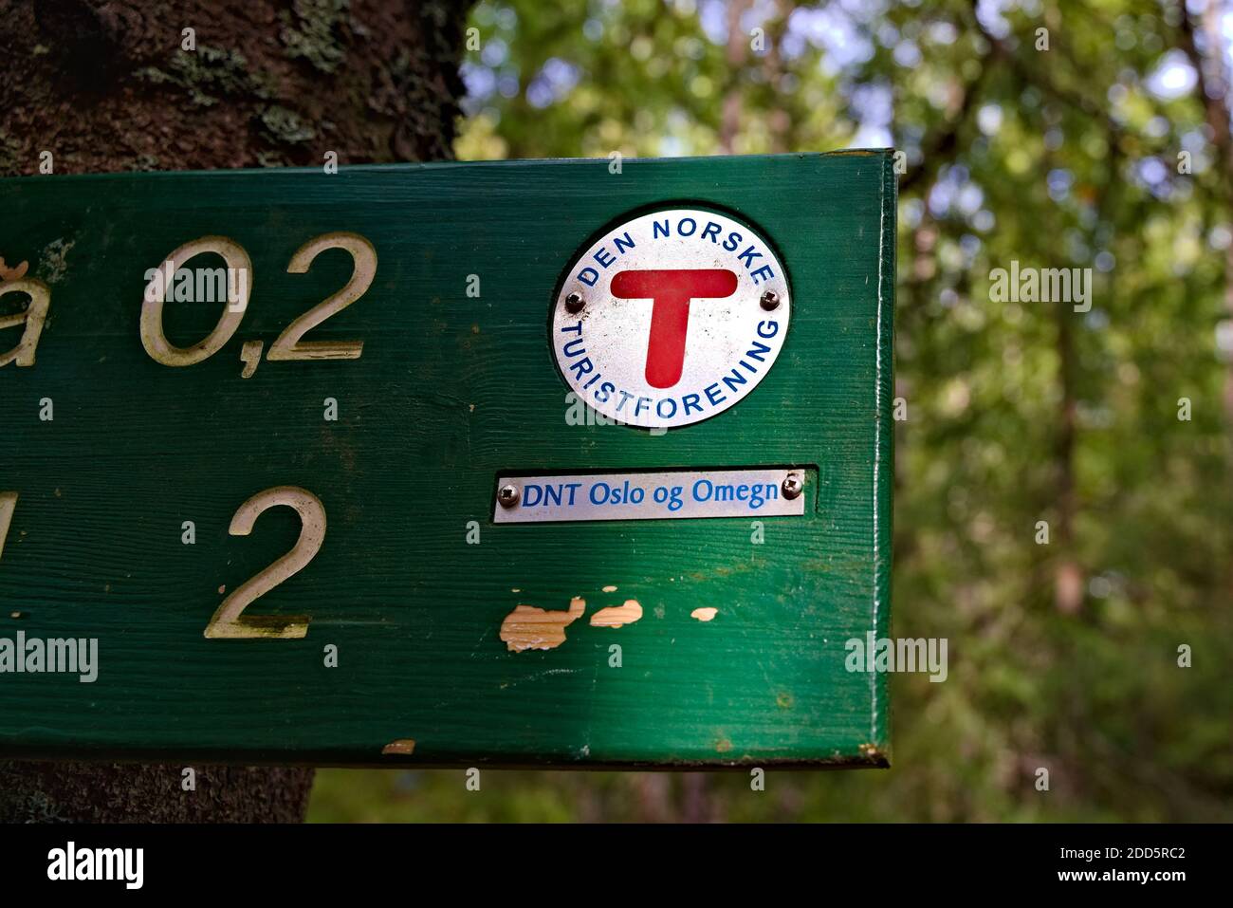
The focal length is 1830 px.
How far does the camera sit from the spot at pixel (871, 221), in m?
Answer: 0.432
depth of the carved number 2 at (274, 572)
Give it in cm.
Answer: 43.2
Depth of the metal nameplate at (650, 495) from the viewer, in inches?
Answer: 16.6
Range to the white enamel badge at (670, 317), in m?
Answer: 0.435
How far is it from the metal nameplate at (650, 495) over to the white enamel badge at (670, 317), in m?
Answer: 0.044
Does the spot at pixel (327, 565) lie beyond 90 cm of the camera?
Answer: No
